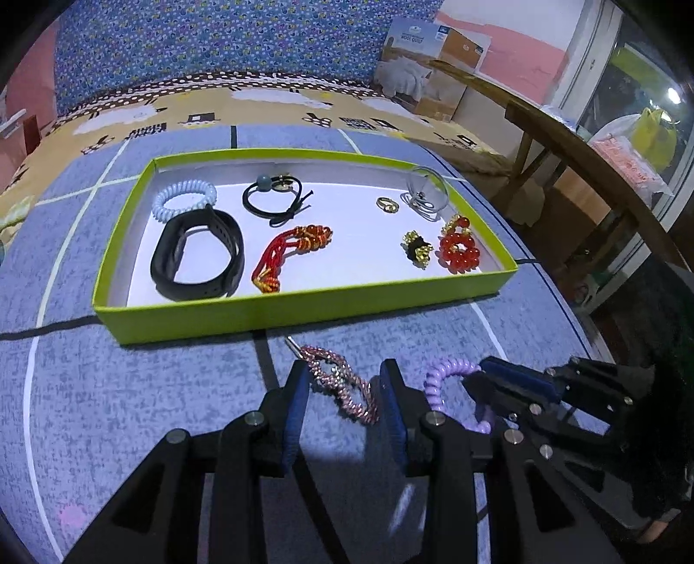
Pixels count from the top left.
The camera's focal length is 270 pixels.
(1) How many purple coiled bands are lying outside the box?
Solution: There is one purple coiled band outside the box.
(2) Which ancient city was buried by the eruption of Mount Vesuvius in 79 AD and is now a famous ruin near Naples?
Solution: Pompeii
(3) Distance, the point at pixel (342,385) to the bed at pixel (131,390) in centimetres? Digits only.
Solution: 10.7
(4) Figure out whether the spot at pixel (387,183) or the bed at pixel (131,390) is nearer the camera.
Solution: bed at pixel (131,390)
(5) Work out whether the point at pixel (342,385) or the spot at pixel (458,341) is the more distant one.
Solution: spot at pixel (458,341)
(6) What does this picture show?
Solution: It shows a gripper reaching toward a beaded piece of jewelry in front of a green-rimmed box of small accessories.
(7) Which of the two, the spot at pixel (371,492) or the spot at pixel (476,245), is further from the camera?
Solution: spot at pixel (476,245)
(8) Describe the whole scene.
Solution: A shallow box with a lime-green rim and a white inside sits on a blue cloth with white and dark lines, holding bracelets, rings and other small accessories. A twisted beaded piece and a purple coil lie outside the box, near the dark jaws of a gripper. Behind are a patterned yellowish cover, a cardboard box and a curved wooden piece of furniture.
